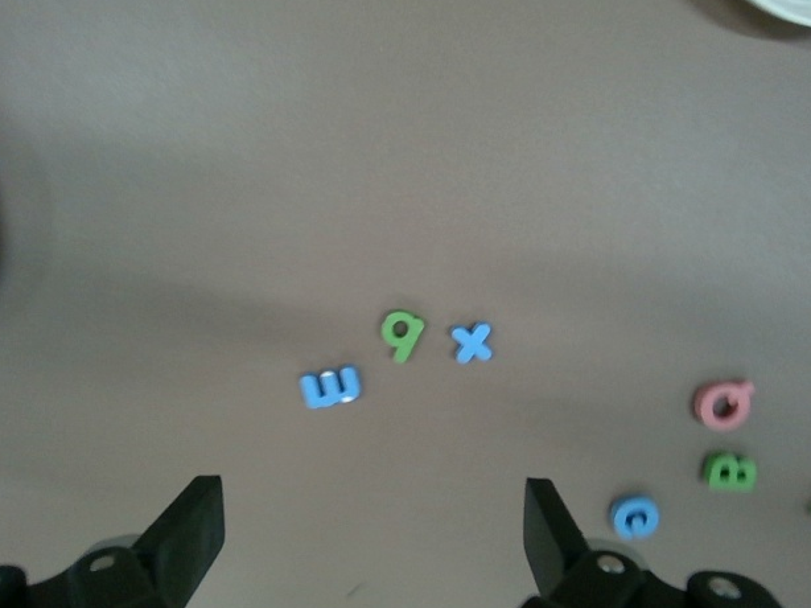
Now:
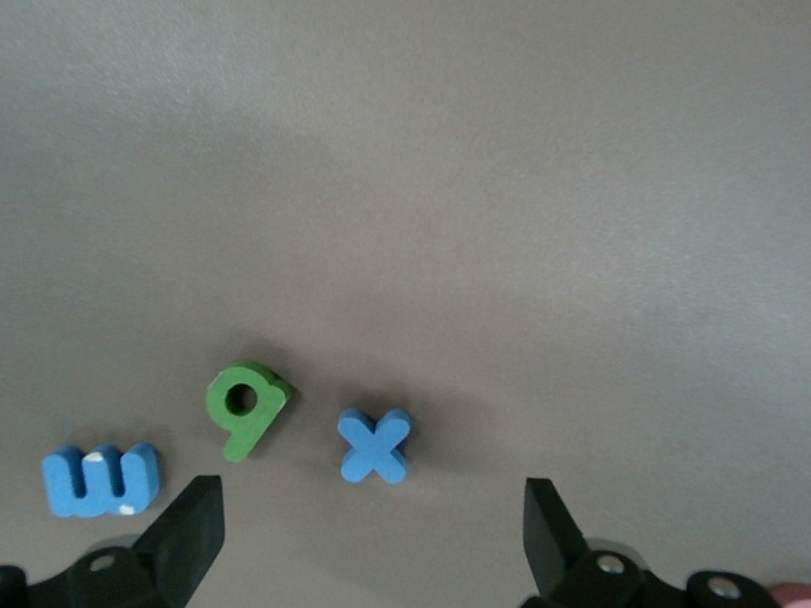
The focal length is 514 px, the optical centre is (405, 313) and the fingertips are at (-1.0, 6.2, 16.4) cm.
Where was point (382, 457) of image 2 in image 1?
[477, 347]
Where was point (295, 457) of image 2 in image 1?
[431, 356]
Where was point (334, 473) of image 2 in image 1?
[453, 361]
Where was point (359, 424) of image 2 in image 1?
[462, 332]
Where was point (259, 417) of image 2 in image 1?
[410, 336]
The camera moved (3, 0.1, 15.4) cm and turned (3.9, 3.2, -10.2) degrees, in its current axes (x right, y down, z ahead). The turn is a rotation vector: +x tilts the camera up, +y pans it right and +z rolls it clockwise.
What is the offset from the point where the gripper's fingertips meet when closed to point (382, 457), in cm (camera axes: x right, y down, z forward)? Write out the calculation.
Same point in image 1: (477, 347)
Lens distortion: small
Without the rotation = (477, 347) rotated by (-3.9, -3.2, 10.2) degrees = (438, 392)
Parallax in y = 392 - 457 = -65 px
Pixels from centre = 392 - 313 = 79 px
Depth = (focal length * move down - pixels from centre * move ahead) / parallax = (514 * 0.1 - 79 * 15.4) / (-65) = (51.4 - 1216.6) / (-65) = -1165.2 / (-65) = 17.9 cm
Right of the camera = (x - centre x) * depth / focal length = (382 - 405) * 17.9 / 514 = -0.8 cm
Down from the camera = (y - centre y) * depth / focal length = (457 - 313) * 17.9 / 514 = 5.0 cm
From the fingertips = (right, down, depth) - fingertips = (-0.8, 5.0, 17.9) - (-1.0, 6.2, 16.4) = (0.2, -1.2, 1.5) cm
Would the fingertips close on that exact spot? no
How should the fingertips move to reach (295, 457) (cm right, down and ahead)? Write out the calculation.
Same point in image 1: (431, 356)
Lens distortion: small
Without the rotation = (431, 356) rotated by (-3.9, -3.2, 10.2) degrees = (391, 393)
Parallax in x = 391 - 295 = 96 px
Pixels from centre = 391 - 405 = -14 px
Depth = (focal length * move right - pixels from centre * move ahead) / parallax = (514 * 3 - (-14) * 15.4) / 96 = (1542 - (-215.6)) / 96 = 1757.6 / 96 = 18.3 cm
Right of the camera = (x - centre x) * depth / focal length = (295 - 405) * 18.3 / 514 = -3.9 cm
Down from the camera = (y - centre y) * depth / focal length = (457 - 313) * 18.3 / 514 = 5.1 cm
From the fingertips = (right, down, depth) - fingertips = (-3.9, 5.1, 18.3) - (-1.0, 6.2, 16.4) = (-2.9, -1.1, 1.9) cm
Would the fingertips close on that exact spot? no
